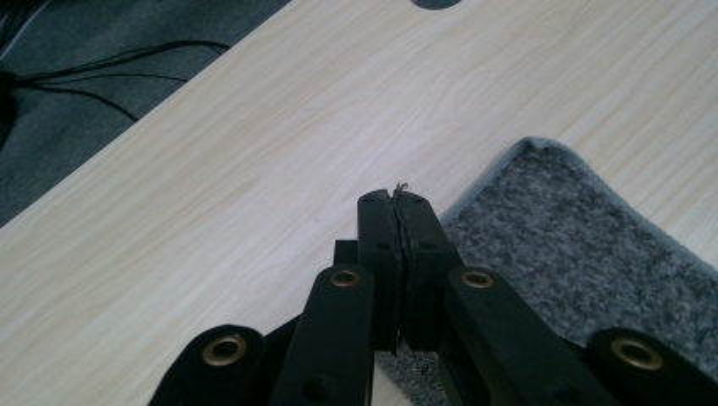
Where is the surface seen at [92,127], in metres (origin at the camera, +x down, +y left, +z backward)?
(-0.238, 0.838, -1.144)

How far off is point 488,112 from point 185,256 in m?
0.224

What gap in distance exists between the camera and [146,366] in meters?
0.225

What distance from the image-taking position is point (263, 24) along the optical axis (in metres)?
0.307

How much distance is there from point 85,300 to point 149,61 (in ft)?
3.921

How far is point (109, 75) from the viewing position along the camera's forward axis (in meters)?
1.207

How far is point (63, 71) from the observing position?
125.1 centimetres

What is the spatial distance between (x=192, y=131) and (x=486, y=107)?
0.712 ft

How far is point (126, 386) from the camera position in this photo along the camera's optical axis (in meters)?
0.223

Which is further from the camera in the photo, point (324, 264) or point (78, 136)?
point (78, 136)

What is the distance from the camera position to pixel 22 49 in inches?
52.11

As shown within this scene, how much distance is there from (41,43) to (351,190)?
5.490 ft

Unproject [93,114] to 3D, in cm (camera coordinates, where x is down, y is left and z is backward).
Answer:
(-28.4, 84.4, -116.0)

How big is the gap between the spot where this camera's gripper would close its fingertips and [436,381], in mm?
122

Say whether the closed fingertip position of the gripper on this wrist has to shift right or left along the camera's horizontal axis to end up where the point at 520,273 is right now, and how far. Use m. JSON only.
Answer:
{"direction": "right", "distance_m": 0.080}

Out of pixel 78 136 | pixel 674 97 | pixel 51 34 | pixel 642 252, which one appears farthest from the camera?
pixel 51 34

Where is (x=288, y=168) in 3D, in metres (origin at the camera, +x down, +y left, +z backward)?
(-0.024, 0.049, -0.256)

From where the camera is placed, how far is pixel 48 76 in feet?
4.117

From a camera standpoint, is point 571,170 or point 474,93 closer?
point 571,170

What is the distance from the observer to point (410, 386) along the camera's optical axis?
0.196m

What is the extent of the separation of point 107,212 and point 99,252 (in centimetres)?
3.0

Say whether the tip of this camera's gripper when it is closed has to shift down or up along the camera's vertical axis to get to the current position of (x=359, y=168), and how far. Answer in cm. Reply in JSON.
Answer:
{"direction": "up", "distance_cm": 3.1}

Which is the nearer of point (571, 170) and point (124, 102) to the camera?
point (571, 170)

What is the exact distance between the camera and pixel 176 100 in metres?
0.295

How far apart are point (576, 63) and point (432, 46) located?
97 mm

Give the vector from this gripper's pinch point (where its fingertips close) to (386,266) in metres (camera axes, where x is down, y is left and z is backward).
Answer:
(0.007, 0.003, 0.032)

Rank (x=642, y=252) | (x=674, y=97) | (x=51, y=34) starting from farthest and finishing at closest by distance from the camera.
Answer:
(x=51, y=34) > (x=674, y=97) > (x=642, y=252)
